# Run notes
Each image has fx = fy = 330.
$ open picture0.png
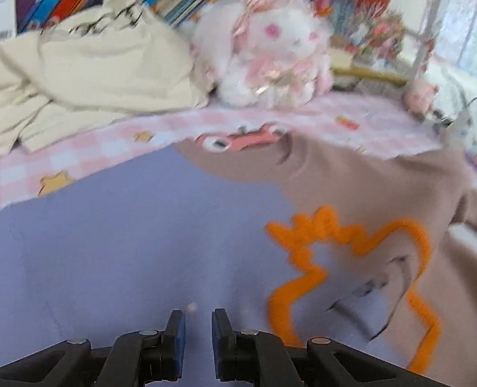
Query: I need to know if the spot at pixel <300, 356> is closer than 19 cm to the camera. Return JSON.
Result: {"estimate": true}
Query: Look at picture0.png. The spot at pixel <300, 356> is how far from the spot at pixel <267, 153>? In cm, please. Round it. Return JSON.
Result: {"estimate_cm": 27}
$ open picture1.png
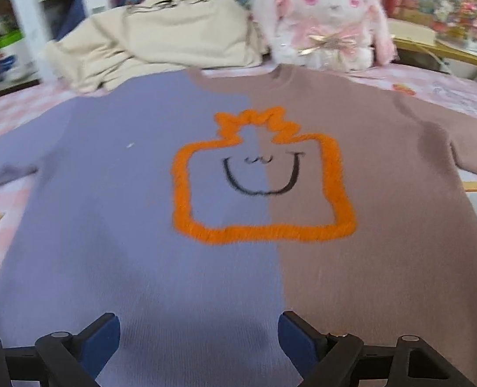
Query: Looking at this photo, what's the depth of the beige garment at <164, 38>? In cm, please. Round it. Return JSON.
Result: {"estimate_cm": 45}
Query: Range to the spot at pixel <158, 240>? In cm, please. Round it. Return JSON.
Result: {"estimate_cm": 22}
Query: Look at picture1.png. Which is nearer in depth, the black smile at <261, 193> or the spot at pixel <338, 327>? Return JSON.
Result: {"estimate": "spot at pixel <338, 327>"}
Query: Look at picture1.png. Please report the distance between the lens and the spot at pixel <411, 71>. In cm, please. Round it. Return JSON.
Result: {"estimate_cm": 49}
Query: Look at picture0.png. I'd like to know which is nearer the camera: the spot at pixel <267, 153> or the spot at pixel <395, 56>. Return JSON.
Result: {"estimate": "spot at pixel <267, 153>"}
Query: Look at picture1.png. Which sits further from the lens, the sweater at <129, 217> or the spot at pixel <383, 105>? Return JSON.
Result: {"estimate": "spot at pixel <383, 105>"}
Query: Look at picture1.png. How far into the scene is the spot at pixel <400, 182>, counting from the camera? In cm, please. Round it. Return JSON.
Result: {"estimate_cm": 26}
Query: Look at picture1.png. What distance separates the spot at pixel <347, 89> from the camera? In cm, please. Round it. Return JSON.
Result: {"estimate_cm": 39}
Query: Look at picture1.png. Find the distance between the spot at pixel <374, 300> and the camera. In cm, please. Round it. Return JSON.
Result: {"estimate_cm": 19}
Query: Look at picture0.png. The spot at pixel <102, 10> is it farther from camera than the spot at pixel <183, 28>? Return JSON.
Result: {"estimate": false}
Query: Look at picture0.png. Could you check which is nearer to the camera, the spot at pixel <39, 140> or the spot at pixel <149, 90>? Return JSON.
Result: {"estimate": "spot at pixel <39, 140>"}
